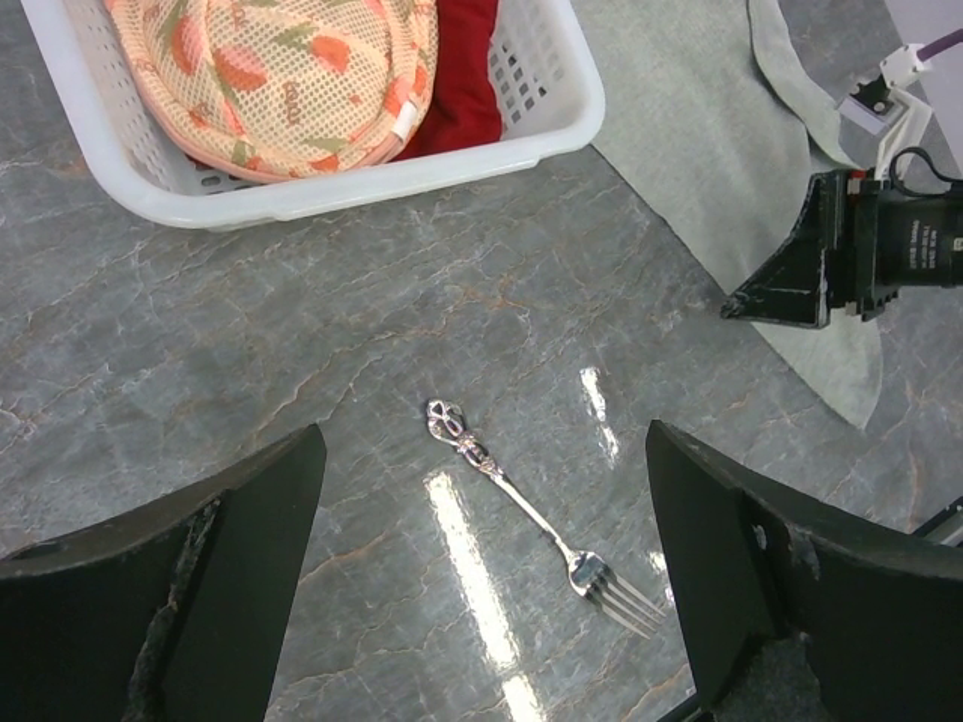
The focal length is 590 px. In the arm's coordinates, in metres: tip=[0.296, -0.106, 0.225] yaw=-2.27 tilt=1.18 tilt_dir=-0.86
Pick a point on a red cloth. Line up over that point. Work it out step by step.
Red cloth: pixel (462, 119)
Where the gripper would land: (357, 487)
Offset right in the picture ≈ 0.044 m
Offset up in the picture ≈ 0.220 m
Picture right, in the arm's axes = (cos(yaw), sin(yaw)) = (cos(-2.27), sin(-2.27)) = (-0.644, -0.765)
Picture up, in the arm's axes = (-sin(yaw), cos(yaw)) = (0.765, -0.644)
Move = offset right × picture right + offset up × picture up = 0.044 × (-0.644, -0.765) + 0.220 × (0.765, -0.644) = (0.140, -0.175) m
New position = tip + move = (0.296, -0.106) + (0.140, -0.175) = (0.436, -0.281) m
Distance to move = √(0.140² + (-0.175)²) = 0.224 m
Lined up already (within 0.02 m)? 0.224 ≥ 0.02, so no
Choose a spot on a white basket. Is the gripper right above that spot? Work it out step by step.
White basket: pixel (546, 81)
Where the gripper would land: (357, 487)
Offset right in the picture ≈ 0.088 m
Offset up in the picture ≈ 0.239 m
Picture right, in the arm's axes = (cos(yaw), sin(yaw)) = (cos(-2.27), sin(-2.27)) = (-0.644, -0.765)
Picture up, in the arm's axes = (-sin(yaw), cos(yaw)) = (0.765, -0.644)
Move = offset right × picture right + offset up × picture up = 0.088 × (-0.644, -0.765) + 0.239 × (0.765, -0.644) = (0.126, -0.221) m
New position = tip + move = (0.296, -0.106) + (0.126, -0.221) = (0.422, -0.327) m
Distance to move = √(0.126² + (-0.221)²) = 0.254 m
Lined up (within 0.02 m)? 0.254 ≥ 0.02, so no
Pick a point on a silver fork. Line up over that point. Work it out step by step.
Silver fork: pixel (593, 579)
Where the gripper would land: (357, 487)
Offset right in the picture ≈ 0.158 m
Offset up in the picture ≈ -0.057 m
Picture right, in the arm's axes = (cos(yaw), sin(yaw)) = (cos(-2.27), sin(-2.27)) = (-0.644, -0.765)
Picture up, in the arm's axes = (-sin(yaw), cos(yaw)) = (0.765, -0.644)
Move = offset right × picture right + offset up × picture up = 0.158 × (-0.644, -0.765) + (-0.057) × (0.765, -0.644) = (-0.145, -0.084) m
New position = tip + move = (0.296, -0.106) + (-0.145, -0.084) = (0.151, -0.190) m
Distance to move = √((-0.145)² + (-0.084)²) = 0.168 m
Lined up already (within 0.02 m)? 0.168 ≥ 0.02, so no
